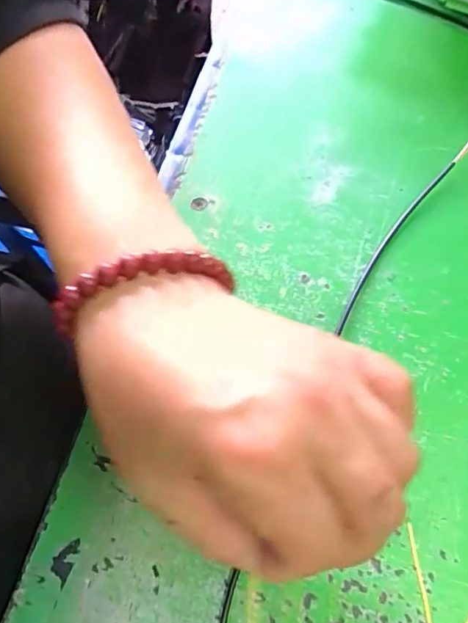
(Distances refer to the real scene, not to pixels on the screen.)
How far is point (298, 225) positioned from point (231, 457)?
0.590 ft

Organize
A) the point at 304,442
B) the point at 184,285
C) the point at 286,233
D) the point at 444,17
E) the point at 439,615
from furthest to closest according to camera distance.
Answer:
the point at 444,17
the point at 286,233
the point at 439,615
the point at 184,285
the point at 304,442

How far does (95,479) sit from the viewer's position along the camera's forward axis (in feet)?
0.769

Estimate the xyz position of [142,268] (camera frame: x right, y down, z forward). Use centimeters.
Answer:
(-3.1, -1.4, 17.3)

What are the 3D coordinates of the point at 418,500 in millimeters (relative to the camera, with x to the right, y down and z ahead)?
(81, 83, 217)

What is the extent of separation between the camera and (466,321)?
257mm

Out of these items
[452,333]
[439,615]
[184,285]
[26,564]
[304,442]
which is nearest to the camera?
[304,442]

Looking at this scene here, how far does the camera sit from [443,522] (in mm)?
212

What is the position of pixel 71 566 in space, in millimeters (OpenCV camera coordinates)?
(-71, 112, 218)

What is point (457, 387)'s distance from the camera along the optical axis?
23.9cm

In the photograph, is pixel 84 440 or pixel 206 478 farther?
pixel 84 440

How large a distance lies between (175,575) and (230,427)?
0.113 m

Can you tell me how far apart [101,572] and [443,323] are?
0.201 meters

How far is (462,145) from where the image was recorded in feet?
0.975

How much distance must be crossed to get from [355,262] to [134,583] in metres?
0.191

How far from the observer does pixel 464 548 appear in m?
0.207

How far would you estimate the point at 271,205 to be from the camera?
29.8 cm

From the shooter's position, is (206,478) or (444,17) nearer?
(206,478)

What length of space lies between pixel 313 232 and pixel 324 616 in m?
0.190

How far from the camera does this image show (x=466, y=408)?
9.23 inches

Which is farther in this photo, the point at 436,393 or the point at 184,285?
the point at 436,393

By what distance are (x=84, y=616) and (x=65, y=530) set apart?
3.7cm

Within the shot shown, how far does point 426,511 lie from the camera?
8.44 inches
